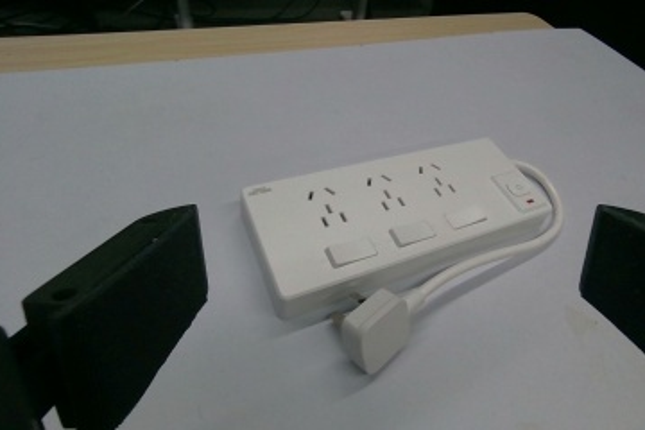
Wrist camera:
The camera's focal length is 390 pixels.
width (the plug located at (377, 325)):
4.0 centimeters
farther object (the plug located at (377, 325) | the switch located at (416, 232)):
the switch
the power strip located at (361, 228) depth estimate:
24.9 centimeters
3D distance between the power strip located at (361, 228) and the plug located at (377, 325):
7.0 centimeters
